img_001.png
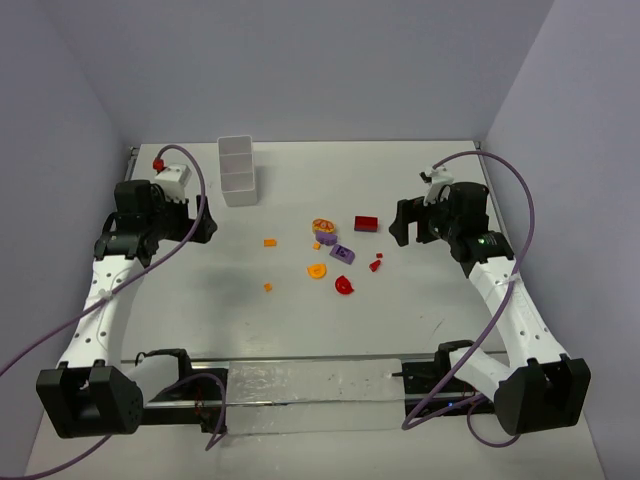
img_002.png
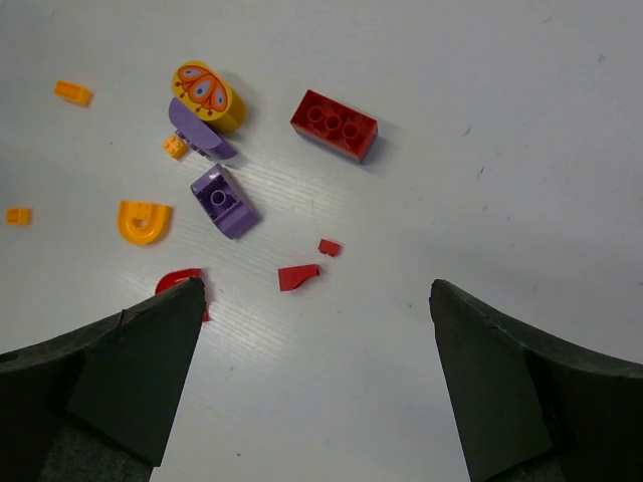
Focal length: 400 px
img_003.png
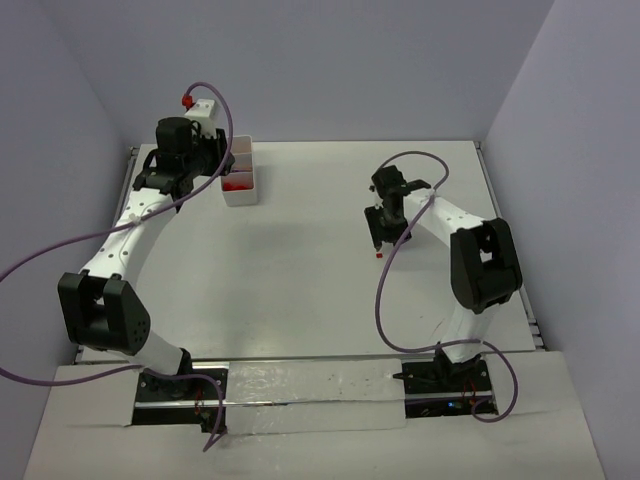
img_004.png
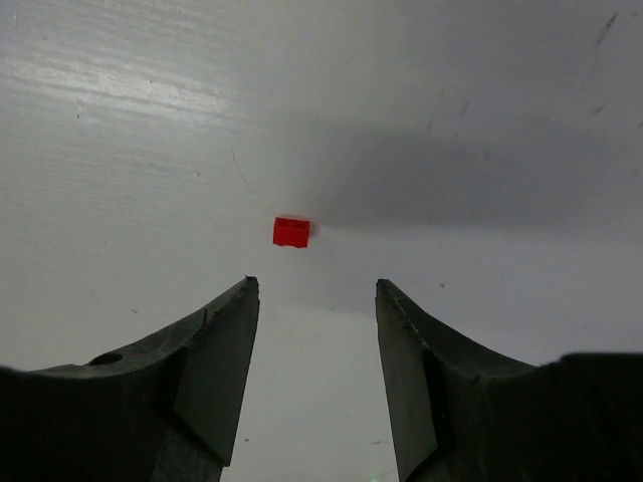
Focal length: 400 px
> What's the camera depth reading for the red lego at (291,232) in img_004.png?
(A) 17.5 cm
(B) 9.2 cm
(A) 17.5 cm
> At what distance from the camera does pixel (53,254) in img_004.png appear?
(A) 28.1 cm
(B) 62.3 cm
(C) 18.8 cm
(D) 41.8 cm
(C) 18.8 cm
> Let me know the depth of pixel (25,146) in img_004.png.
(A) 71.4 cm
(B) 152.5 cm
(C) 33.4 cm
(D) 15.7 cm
(D) 15.7 cm
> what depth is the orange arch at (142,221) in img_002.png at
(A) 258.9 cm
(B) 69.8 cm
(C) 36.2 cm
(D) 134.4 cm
(C) 36.2 cm
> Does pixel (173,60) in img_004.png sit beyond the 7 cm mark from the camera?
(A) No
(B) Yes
(B) Yes
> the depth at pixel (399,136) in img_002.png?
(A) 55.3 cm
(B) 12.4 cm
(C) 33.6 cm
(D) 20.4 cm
(C) 33.6 cm
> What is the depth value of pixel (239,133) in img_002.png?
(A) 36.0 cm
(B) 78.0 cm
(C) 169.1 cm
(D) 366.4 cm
(A) 36.0 cm
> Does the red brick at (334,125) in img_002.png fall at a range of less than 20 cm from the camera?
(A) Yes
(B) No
(B) No
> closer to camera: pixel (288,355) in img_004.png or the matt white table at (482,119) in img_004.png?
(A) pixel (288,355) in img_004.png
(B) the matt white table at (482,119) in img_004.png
(B) the matt white table at (482,119) in img_004.png
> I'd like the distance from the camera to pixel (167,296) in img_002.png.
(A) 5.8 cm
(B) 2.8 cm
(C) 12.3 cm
(C) 12.3 cm
